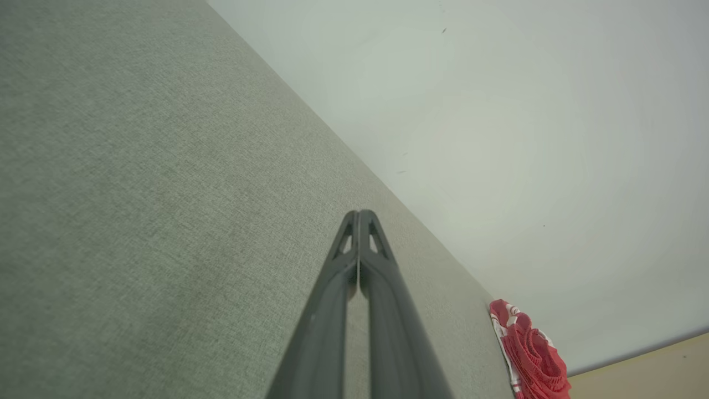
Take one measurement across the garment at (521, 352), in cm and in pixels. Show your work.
Actual size ≈ 8.8 cm
Opposite edges: (504, 358), (551, 343)
Size in pixels = √((551 - 504)² + (358 - 343)²) = 49 px
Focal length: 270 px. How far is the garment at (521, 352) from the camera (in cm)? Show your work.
Depth = focal length · actual size / size in pixels = 270 · 8.8 / 49 = 48.5 cm
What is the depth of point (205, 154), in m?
0.227
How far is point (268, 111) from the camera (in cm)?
36.3
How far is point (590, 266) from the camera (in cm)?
77.4
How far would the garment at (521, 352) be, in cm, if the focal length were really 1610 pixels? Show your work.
Depth = focal length · actual size / size in pixels = 1610 · 8.8 / 49 = 289.1 cm
